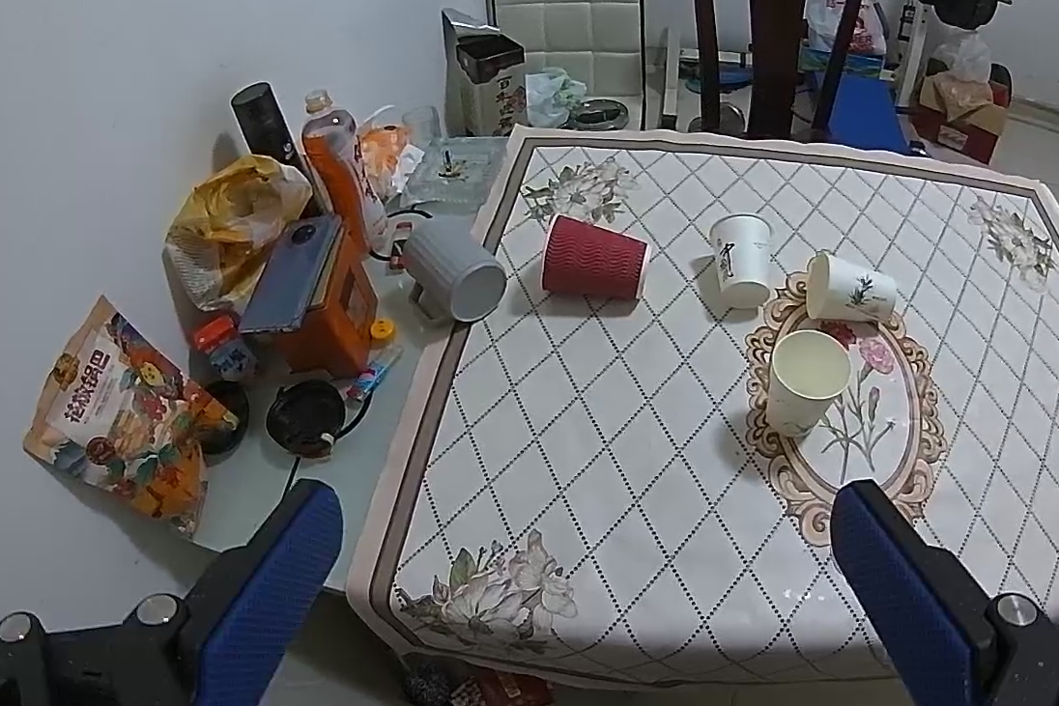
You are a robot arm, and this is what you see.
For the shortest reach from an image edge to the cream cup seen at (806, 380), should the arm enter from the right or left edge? right
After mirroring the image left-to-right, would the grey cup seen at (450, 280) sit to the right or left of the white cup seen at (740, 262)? right
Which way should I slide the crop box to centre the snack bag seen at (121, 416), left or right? left
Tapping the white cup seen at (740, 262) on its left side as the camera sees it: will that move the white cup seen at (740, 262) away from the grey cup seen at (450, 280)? yes
